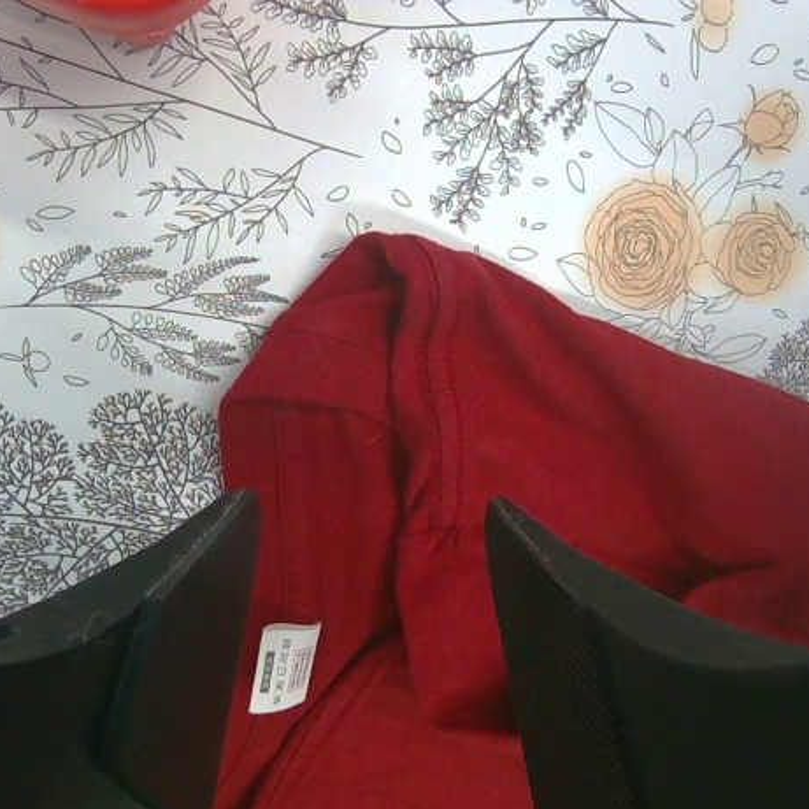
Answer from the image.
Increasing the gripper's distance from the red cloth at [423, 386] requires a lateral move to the left.
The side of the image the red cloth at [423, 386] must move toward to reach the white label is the left.
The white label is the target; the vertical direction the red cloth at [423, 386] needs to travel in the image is down.
